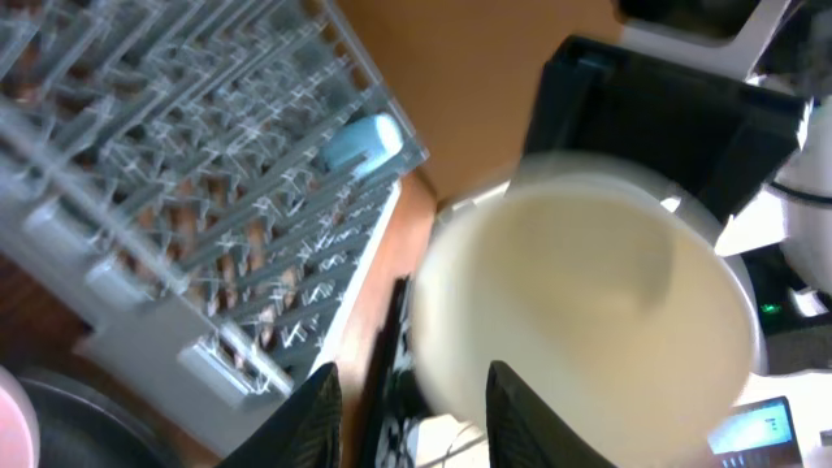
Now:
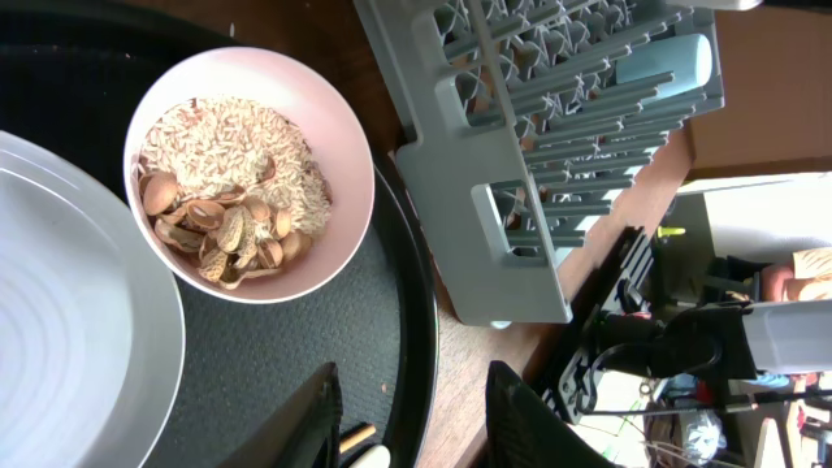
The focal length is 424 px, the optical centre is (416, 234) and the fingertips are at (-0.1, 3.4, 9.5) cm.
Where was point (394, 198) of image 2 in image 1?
[86, 402]
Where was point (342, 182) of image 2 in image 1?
out of view
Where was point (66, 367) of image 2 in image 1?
out of view
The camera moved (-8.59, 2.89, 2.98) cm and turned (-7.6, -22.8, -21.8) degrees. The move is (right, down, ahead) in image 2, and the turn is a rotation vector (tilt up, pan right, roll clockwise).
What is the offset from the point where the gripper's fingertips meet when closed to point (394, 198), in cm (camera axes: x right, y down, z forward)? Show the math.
Match in image 1: (86, 402)
Lens distortion: small
With the camera's turn undone = (86, 402) rotated by (7.6, 22.8, 21.8) degrees = (284, 238)
Parallax in x = 284 - 394 = -110 px
Pixels from centre = 284 - 416 = -132 px
Depth = (focal length · move right - pixels from centre · move ahead) / parallax = (424 · (-8.59) - (-132) · 2.98) / (-110) = (-3642.16 - (-393.36)) / (-110) = -3248.8 / (-110) = 29.5 cm
Right of the camera = (x - centre x) · depth / focal length = (394 - 416) · 29.5 / 424 = -1.5 cm
Down from the camera = (y - centre y) · depth / focal length = (198 - 234) · 29.5 / 424 = -2.5 cm
From the fingertips = (right, down, depth) - fingertips = (-1.5, -2.5, 29.5) - (-0.1, 3.4, 9.5) = (-1.4, -5.9, 20.0) cm
Between the fingers? no
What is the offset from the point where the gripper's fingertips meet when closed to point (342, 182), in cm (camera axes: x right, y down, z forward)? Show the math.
Match in image 1: out of view, so can't triangulate
Depth by eye ≈ 25.1 cm
Right of the camera = (x - centre x) · depth / focal length = (342 - 416) · 25.1 / 424 = -4.4 cm
Down from the camera = (y - centre y) · depth / focal length = (182 - 234) · 25.1 / 424 = -3.1 cm
From the fingertips = (right, down, depth) - fingertips = (-4.4, -3.1, 25.1) - (-0.1, 3.4, 9.5) = (-4.3, -6.5, 15.6) cm
Between the fingers? no
